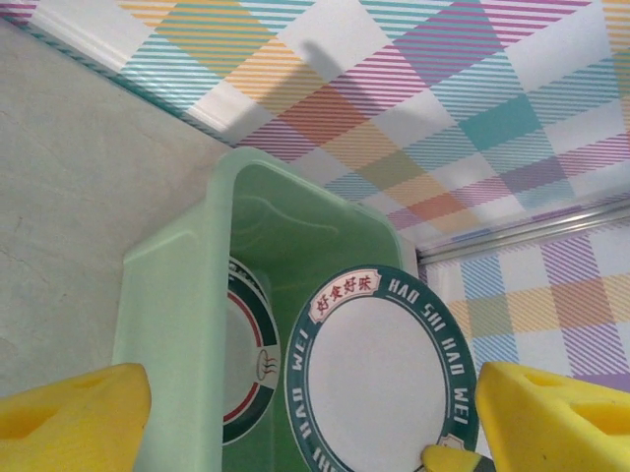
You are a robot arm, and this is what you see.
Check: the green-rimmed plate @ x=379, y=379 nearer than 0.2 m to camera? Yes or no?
No

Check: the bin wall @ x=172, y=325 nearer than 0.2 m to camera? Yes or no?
No

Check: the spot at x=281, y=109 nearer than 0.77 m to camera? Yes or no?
Yes

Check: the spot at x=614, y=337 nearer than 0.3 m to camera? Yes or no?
No

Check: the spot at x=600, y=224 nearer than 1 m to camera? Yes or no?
Yes

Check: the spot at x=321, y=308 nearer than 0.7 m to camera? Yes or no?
Yes

